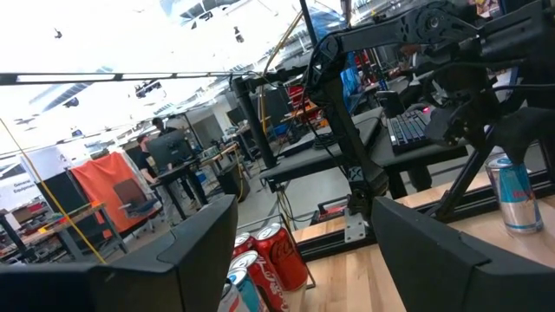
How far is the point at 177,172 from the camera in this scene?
425.4 cm

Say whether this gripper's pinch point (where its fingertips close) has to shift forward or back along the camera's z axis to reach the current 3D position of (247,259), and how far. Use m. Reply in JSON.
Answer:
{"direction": "forward", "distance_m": 0.355}

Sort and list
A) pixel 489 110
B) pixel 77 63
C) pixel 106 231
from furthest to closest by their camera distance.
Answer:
pixel 106 231 > pixel 77 63 > pixel 489 110

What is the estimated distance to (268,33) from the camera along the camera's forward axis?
4708mm

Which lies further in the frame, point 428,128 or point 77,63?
point 77,63

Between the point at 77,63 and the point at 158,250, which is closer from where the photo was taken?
the point at 158,250

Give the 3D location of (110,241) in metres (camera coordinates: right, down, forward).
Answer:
(-2.576, 1.258, 4.233)

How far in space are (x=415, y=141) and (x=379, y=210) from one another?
88.1 cm

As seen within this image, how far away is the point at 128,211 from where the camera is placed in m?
4.738

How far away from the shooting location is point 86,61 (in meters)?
3.313

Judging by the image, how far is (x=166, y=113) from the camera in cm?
522.2

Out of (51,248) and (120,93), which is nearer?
(51,248)

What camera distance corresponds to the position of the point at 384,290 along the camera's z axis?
50.0cm

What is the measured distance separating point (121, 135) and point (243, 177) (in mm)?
2301

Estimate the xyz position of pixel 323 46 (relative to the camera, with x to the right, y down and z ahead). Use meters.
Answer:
(0.081, -0.208, 0.518)

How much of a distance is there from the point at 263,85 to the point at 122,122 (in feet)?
15.338

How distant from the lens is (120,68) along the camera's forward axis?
3680mm

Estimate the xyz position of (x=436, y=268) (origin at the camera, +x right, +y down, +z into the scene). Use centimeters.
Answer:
(3.9, 2.7, 6.9)

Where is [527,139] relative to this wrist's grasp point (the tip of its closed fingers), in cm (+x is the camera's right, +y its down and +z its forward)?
(31.7, -4.4, 25.7)

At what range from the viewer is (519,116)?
38.0 cm

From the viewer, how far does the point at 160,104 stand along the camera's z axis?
5182 mm

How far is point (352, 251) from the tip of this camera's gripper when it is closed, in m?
0.598

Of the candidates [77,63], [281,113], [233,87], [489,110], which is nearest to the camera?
[489,110]

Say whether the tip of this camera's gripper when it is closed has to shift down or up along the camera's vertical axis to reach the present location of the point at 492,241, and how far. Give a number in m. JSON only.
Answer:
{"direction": "down", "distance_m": 0.129}

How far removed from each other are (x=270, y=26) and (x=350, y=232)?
4.609 m

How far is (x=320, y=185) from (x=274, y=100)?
264.0 cm

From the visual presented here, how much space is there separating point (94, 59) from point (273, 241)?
389.8 cm
